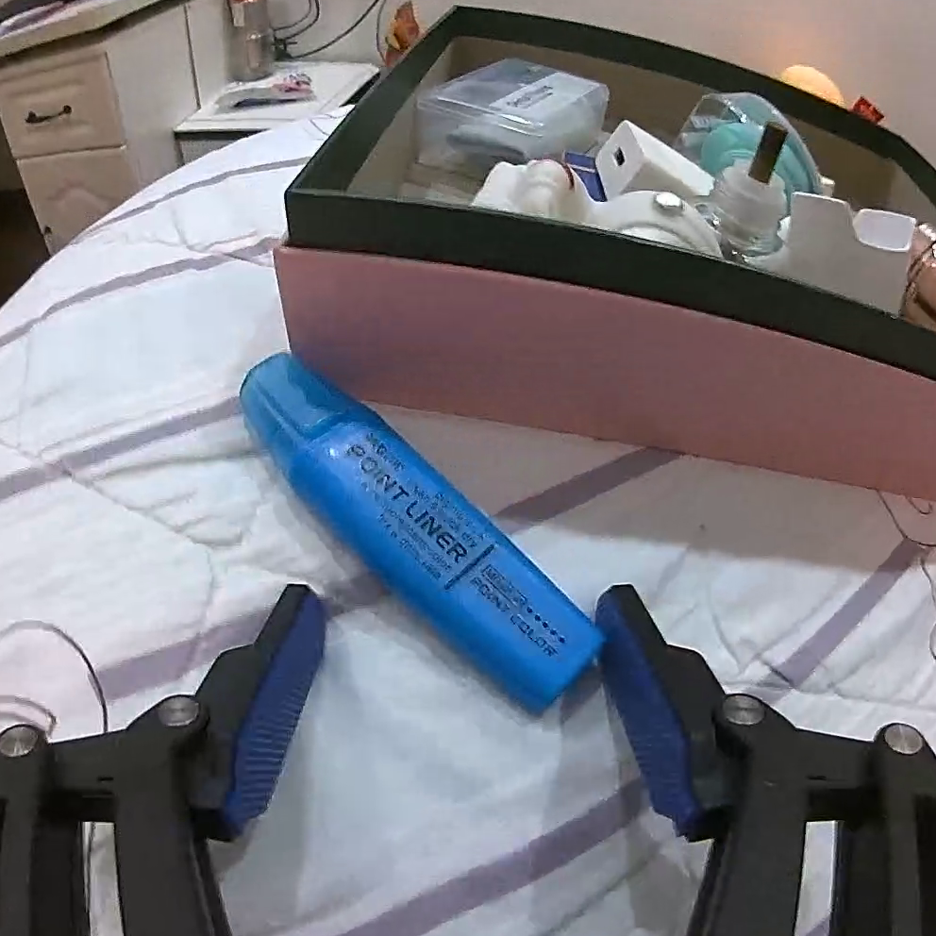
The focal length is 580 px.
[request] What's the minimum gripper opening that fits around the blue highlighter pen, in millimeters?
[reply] about 24 mm
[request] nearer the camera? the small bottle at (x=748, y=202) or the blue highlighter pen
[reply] the blue highlighter pen
